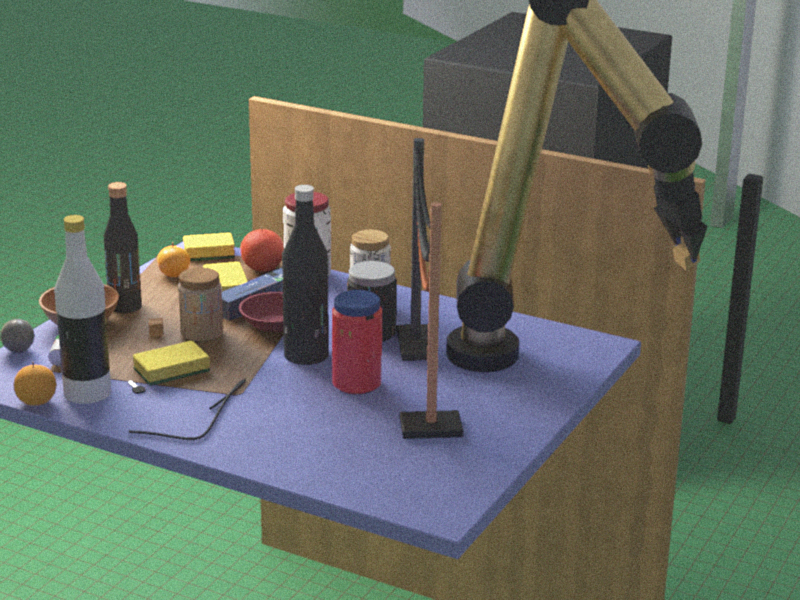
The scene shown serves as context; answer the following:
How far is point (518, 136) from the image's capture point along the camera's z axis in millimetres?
2524

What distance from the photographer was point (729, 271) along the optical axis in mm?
5197

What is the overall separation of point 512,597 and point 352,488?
3.953 ft

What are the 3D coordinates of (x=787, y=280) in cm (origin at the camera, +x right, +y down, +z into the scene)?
(123.5, -6.2, 513.8)

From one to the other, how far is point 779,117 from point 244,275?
3.186m

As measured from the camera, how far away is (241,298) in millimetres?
2842

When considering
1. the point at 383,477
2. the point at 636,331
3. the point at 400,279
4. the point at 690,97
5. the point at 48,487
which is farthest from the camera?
the point at 690,97

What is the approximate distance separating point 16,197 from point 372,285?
10.771 feet

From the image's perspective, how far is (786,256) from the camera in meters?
5.314

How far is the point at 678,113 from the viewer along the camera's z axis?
7.798 feet

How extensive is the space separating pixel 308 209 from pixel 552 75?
1.466ft

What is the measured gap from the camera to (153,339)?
2.768 meters

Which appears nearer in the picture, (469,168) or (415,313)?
(415,313)

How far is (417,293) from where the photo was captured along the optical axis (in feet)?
8.891

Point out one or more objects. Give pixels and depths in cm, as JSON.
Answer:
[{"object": "sponge", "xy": [209, 247], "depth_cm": 306.7}, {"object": "ball", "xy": [17, 335], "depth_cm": 268.7}]

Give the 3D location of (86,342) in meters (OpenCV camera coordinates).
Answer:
(-0.490, 0.066, 2.518)

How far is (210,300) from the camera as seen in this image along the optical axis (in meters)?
2.728

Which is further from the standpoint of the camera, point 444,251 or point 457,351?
point 444,251
